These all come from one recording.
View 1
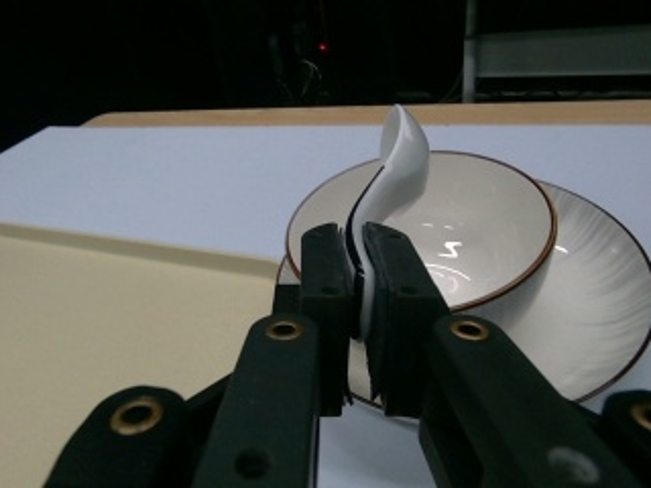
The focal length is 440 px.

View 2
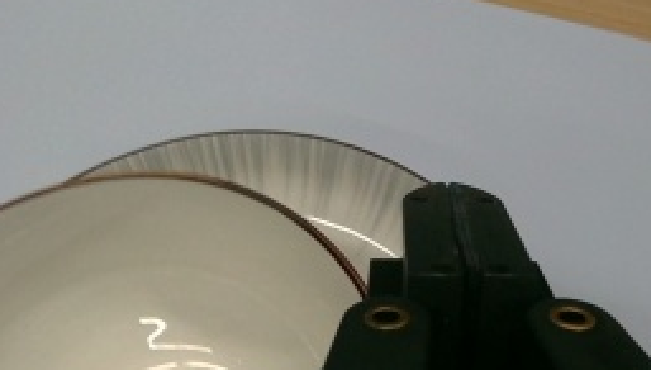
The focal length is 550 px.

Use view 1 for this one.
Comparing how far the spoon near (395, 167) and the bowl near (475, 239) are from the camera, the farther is the bowl.
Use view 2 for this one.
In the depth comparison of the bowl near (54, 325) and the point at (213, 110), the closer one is the bowl near (54, 325).
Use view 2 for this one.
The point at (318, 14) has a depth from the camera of 27.9 centimeters.
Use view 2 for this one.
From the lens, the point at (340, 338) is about 6.9 centimeters away.
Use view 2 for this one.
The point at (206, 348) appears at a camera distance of 15.7 centimeters.
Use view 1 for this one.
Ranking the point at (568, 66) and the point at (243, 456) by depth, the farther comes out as the point at (568, 66).
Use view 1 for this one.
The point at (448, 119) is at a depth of 47.0 centimeters.
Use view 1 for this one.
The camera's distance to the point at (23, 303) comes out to 31.6 centimeters.
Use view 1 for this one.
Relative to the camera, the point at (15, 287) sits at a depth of 33.5 centimeters.
